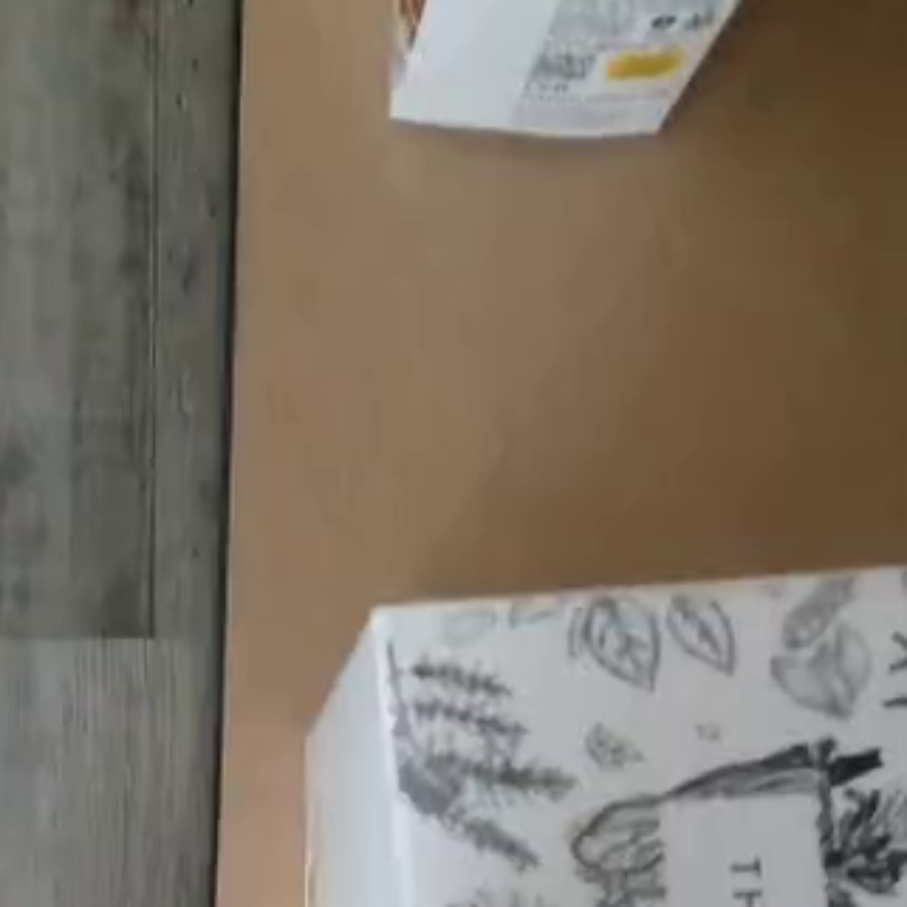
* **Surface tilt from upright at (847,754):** 85°
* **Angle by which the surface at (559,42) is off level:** 89°
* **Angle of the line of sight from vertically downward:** 16°
